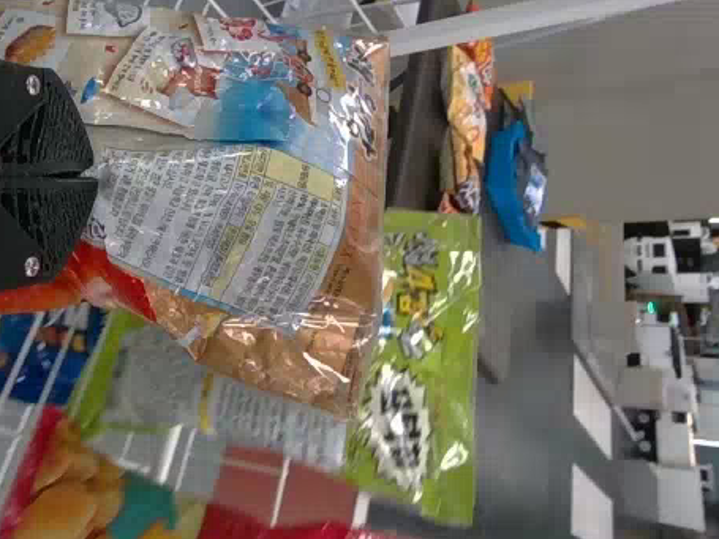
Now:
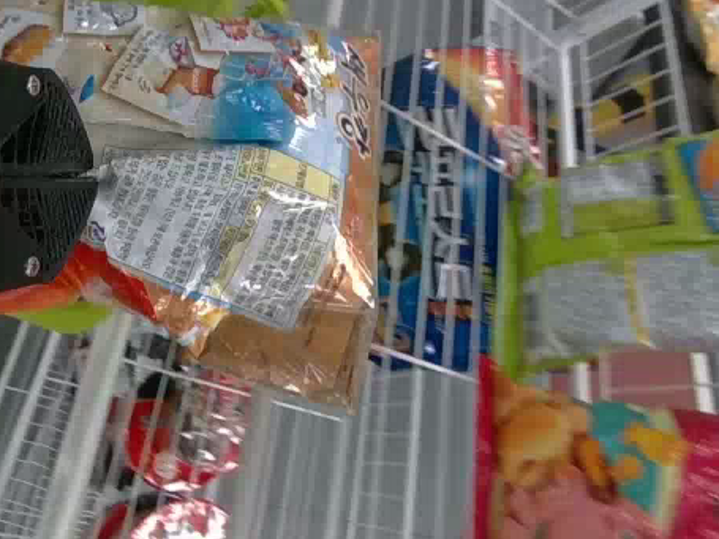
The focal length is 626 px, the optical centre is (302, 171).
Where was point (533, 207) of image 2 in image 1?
hidden
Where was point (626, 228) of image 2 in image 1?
hidden
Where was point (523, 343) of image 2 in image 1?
[102, 400]
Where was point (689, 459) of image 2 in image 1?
out of view
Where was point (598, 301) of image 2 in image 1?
[179, 375]
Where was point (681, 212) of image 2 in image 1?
hidden
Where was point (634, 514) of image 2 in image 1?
out of view
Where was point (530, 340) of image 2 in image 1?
[108, 399]
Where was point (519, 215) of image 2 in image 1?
hidden
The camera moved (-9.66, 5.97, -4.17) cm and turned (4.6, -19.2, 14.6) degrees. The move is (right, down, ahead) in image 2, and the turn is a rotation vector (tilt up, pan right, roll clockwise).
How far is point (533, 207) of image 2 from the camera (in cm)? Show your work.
In image 1: hidden, so can't triangulate
Depth by eye ≈ 42.2 cm
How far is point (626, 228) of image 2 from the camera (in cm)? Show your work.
In image 1: hidden, so can't triangulate
Depth by eye ≈ 36.9 cm
